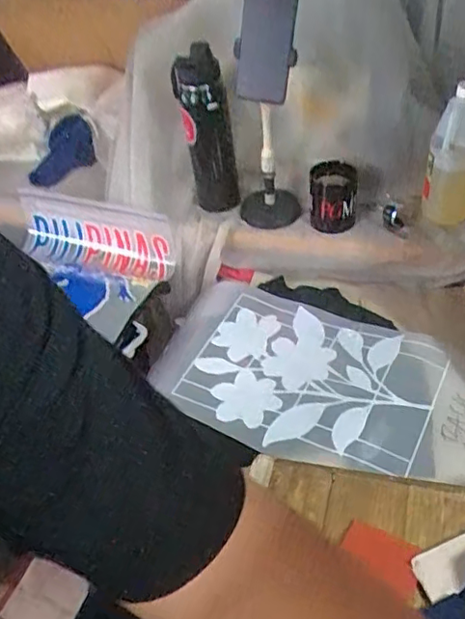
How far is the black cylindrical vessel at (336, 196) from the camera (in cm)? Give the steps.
Edge pixels: (333, 160), (333, 234)
Physical span ~ 13.3 cm
Apparent span = 234 - 160 = 74 px
Focal length ~ 590 px
Depth = focal length * physical span / apparent span = 590 * 13.3 / 74 = 106.0 cm
